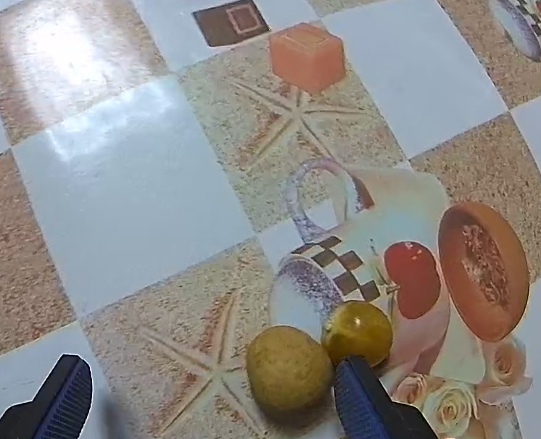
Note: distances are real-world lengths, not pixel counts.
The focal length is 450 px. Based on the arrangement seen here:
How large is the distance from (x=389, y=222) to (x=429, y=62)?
74 millimetres

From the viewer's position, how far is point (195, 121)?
151mm

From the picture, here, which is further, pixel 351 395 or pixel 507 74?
pixel 507 74

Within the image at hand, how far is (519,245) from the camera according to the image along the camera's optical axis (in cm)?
16.2

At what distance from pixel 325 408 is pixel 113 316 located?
0.075 m

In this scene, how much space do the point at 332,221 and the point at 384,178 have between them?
1.03 inches

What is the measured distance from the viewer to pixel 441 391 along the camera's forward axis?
0.475 ft

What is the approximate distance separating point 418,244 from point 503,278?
4.1cm

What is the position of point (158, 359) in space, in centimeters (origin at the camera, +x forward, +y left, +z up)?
(13.3, 3.5, -4.4)

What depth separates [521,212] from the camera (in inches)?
6.49

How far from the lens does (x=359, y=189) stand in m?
0.155

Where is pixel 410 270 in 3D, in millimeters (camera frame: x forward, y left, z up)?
(152, -50, -17)

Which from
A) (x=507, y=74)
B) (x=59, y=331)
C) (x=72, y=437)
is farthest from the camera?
(x=507, y=74)

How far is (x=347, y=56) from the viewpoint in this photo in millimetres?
166

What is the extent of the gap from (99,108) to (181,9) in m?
0.053

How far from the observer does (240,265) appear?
14.3 centimetres

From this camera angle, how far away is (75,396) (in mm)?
97

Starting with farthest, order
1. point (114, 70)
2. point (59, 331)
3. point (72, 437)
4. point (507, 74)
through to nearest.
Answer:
1. point (507, 74)
2. point (114, 70)
3. point (59, 331)
4. point (72, 437)

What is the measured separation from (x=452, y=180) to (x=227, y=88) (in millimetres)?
91

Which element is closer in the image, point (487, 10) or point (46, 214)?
point (46, 214)

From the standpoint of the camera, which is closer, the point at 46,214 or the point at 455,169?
the point at 46,214

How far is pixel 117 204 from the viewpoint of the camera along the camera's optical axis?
14.1 centimetres

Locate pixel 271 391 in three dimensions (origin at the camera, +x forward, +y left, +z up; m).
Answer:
(0.118, -0.001, -0.048)
